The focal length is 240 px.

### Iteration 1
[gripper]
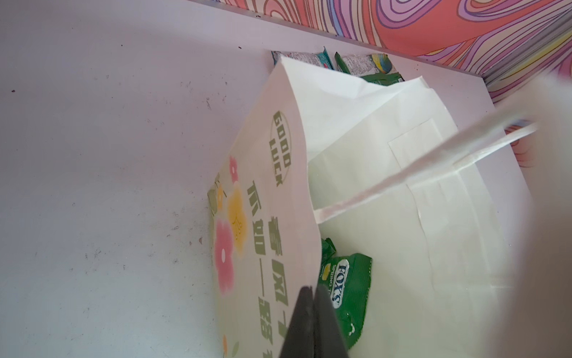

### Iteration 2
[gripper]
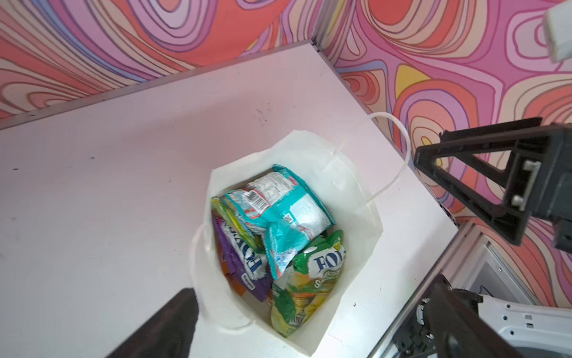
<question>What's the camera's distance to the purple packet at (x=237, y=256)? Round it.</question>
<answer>34 cm</answer>
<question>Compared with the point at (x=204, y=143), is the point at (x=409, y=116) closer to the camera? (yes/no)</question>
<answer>No</answer>
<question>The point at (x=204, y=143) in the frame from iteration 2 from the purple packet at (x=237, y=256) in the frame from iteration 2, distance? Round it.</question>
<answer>30 cm</answer>
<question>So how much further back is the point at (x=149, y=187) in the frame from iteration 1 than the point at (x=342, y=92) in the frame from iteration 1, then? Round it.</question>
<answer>19 cm</answer>
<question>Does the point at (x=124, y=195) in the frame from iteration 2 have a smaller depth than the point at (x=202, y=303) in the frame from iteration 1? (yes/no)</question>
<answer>No</answer>
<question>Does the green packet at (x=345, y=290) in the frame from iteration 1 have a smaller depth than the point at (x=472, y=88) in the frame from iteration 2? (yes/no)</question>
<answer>Yes</answer>
